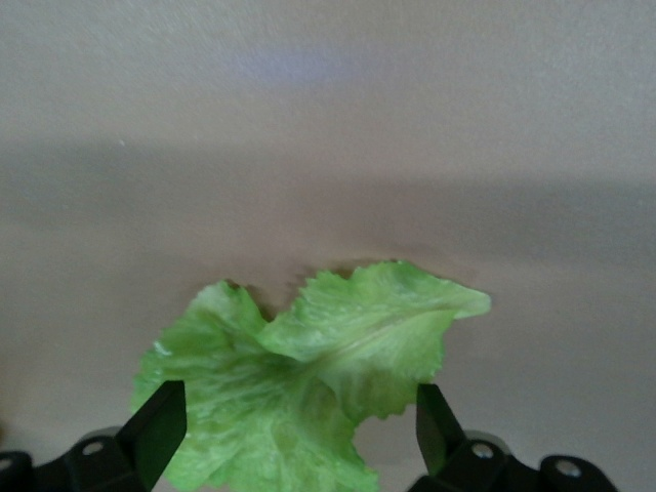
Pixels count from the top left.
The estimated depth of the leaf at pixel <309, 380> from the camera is 166 millimetres.
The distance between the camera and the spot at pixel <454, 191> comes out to 150 millimetres.
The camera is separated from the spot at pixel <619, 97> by 135 millimetres.
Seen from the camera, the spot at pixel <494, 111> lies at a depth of 140 millimetres.
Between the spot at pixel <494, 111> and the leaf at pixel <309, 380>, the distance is 127 millimetres.
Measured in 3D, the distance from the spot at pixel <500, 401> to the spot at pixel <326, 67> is 159 millimetres.
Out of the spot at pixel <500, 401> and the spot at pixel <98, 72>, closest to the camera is the spot at pixel <98, 72>.
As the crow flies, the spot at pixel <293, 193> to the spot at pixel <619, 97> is 120 millimetres.
